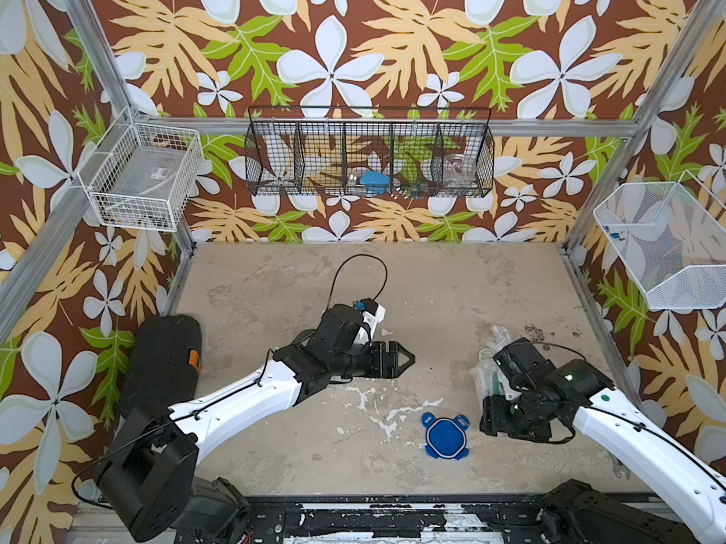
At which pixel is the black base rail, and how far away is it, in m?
(511, 523), 0.761 m
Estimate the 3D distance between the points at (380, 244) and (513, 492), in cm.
74.4
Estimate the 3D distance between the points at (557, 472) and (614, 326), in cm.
46.2
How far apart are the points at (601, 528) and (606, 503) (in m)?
0.041
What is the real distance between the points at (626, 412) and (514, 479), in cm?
39.9
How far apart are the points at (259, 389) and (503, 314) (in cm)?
74.8
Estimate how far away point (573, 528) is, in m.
0.636
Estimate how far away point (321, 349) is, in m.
0.646
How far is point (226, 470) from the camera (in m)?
0.827
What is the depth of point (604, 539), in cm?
59.0
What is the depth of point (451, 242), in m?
1.278
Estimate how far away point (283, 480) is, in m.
0.817
